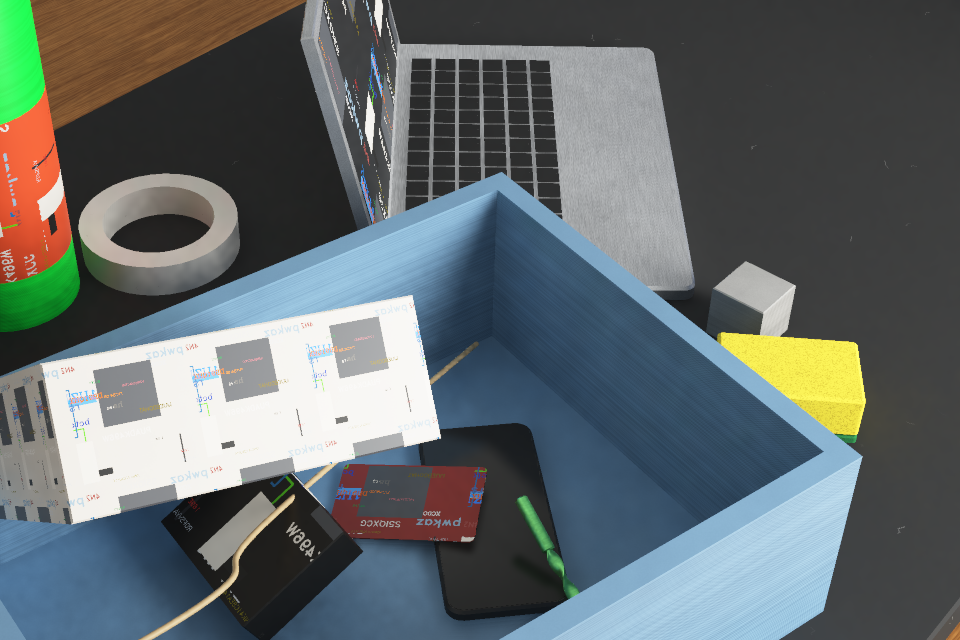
Let me know the depth of point (786,140). A rough figure will do. 1.23 m
Which is the closer of the two, point (439,131) or the card near (410,502)? the card near (410,502)
Give me the depth of the phone near (502,534). A rough figure will do. 0.90 m
Looking at this photo, what's the depth of point (769,330)? A rough figure will do. 1.03 m
